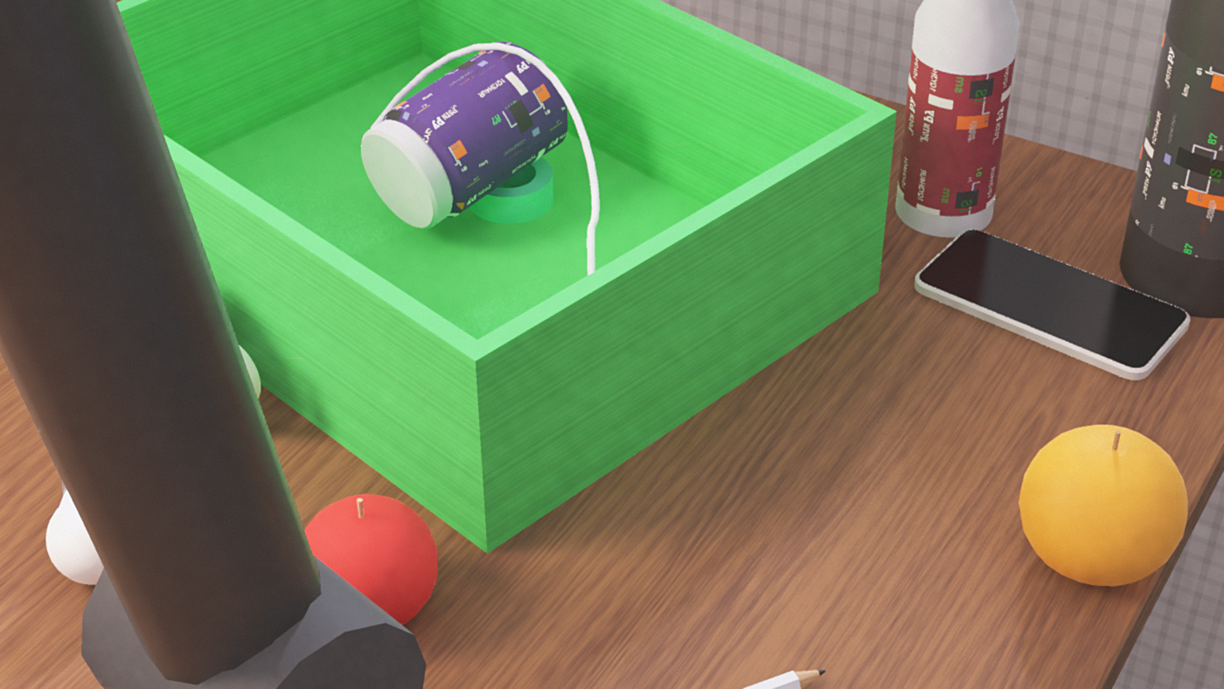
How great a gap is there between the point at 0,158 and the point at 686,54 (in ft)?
2.118

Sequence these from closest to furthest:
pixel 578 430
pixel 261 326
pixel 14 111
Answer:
pixel 14 111 → pixel 578 430 → pixel 261 326

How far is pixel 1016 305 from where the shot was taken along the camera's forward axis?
107.0 centimetres

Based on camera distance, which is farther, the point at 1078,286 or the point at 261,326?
the point at 1078,286

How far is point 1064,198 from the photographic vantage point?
116.8 centimetres

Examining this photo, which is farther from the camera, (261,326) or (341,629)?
(261,326)

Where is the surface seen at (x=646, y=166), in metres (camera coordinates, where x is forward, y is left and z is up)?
(1.180, -0.021, 0.110)

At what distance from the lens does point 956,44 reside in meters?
1.058

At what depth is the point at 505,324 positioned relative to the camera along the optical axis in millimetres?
875

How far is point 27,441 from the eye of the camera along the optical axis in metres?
0.995

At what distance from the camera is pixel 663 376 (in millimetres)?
971

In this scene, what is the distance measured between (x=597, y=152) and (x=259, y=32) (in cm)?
22.4

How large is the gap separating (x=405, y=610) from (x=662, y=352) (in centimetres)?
19.3

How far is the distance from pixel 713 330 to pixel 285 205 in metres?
0.315

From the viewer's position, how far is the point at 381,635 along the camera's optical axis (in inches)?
27.06

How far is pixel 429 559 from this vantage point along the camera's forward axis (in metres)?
0.870

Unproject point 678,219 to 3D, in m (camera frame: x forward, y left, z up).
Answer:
(1.148, -0.040, 0.075)
